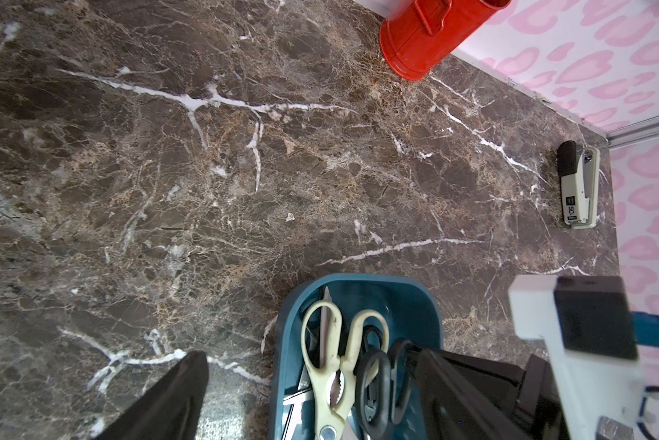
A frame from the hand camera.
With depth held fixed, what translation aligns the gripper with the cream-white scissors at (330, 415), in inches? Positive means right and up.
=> 0.7, -6.5
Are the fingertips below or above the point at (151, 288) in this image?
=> below
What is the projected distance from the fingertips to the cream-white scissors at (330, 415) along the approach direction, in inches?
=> 2.7
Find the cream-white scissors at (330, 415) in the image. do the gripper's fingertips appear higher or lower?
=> higher
